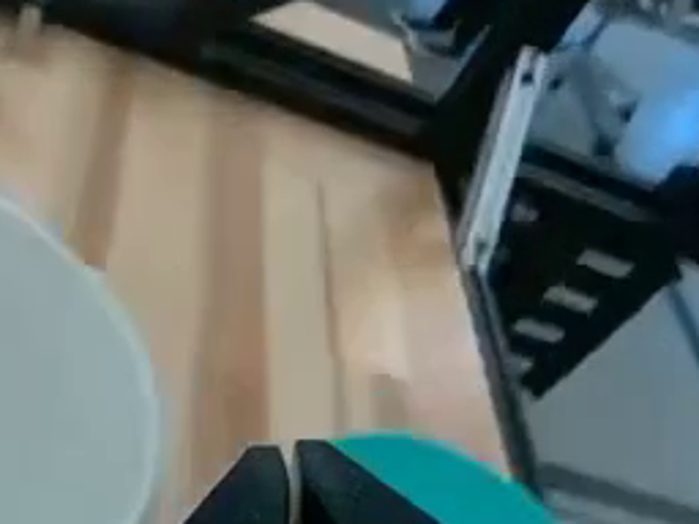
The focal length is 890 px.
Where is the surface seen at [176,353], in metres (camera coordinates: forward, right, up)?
(0.422, -0.085, -0.044)

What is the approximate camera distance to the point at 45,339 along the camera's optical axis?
8.37 inches

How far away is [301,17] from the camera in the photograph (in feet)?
2.414

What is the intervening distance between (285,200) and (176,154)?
7.5 cm

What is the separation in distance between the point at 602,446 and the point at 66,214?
1678 mm

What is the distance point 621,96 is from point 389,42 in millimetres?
2710

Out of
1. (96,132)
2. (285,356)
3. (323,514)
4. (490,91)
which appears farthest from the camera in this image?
(490,91)

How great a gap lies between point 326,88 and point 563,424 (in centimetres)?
142.5

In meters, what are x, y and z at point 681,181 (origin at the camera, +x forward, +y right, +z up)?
(0.782, 0.265, 0.064)

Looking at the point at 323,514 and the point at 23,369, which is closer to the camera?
the point at 323,514

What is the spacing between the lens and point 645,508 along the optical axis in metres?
1.854

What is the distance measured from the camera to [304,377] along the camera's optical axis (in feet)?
1.498

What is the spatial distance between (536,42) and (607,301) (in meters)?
0.245

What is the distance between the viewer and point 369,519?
0.081m

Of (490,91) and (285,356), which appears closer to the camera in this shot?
(285,356)

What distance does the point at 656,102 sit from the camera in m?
3.537

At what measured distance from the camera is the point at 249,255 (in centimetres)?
50.3

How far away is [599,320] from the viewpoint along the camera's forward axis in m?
0.780

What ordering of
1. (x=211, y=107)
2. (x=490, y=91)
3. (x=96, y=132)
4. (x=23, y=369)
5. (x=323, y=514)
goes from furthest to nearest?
(x=490, y=91)
(x=211, y=107)
(x=96, y=132)
(x=23, y=369)
(x=323, y=514)

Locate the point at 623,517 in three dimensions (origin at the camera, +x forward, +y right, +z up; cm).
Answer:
(180.5, 52.8, -50.2)

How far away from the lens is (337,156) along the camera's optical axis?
629 millimetres

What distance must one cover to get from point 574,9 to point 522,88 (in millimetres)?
57

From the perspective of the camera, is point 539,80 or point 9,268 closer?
point 9,268
